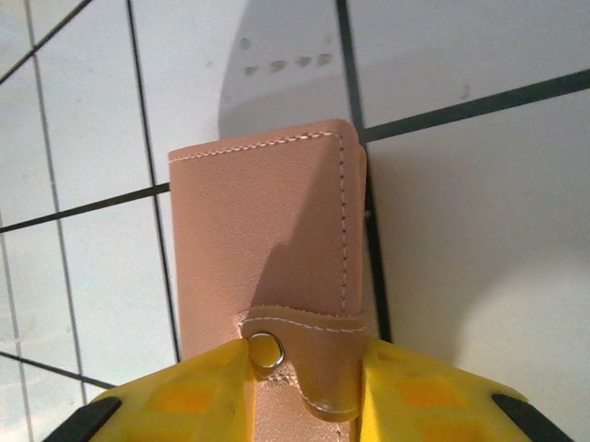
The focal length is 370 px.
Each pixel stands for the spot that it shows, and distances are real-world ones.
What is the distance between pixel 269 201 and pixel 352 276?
27 mm

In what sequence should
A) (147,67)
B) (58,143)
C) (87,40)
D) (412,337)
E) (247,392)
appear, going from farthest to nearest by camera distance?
1. (58,143)
2. (87,40)
3. (147,67)
4. (412,337)
5. (247,392)

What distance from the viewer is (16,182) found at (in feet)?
0.824

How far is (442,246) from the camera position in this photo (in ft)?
0.308

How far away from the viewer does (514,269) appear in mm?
85

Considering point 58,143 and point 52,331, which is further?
point 52,331

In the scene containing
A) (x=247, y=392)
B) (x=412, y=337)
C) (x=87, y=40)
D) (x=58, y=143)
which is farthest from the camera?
(x=58, y=143)

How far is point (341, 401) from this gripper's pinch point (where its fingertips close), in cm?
1.6

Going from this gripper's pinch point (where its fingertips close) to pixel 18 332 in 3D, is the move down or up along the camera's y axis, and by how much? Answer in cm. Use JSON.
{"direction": "down", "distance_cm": 4.8}

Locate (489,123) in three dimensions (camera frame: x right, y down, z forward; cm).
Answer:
(4.6, -2.4, 8.5)

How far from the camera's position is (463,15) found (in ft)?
0.283

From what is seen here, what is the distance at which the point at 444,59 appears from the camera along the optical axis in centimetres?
8.9

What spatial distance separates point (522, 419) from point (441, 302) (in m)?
0.041

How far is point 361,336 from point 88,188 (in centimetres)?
17.4

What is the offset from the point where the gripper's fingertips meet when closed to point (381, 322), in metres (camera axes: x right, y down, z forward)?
(0.023, -0.006, 0.012)

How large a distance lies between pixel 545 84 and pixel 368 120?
41 millimetres

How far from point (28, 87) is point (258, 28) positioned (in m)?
0.189

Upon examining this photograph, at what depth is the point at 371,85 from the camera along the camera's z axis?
0.331ft

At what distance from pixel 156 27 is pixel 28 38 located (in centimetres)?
12.9

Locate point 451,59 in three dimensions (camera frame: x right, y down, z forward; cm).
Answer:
(3.8, -4.1, 8.8)

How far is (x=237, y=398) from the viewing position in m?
0.066

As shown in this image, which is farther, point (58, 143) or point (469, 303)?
point (58, 143)

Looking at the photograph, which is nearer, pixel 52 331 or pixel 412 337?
pixel 412 337

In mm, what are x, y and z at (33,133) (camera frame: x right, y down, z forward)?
(-165, -57, 227)

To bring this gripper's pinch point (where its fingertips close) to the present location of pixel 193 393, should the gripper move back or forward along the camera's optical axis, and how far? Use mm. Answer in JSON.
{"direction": "back", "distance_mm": 23}

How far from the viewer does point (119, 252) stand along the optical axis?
0.182 meters

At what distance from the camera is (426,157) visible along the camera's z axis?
9.4 centimetres
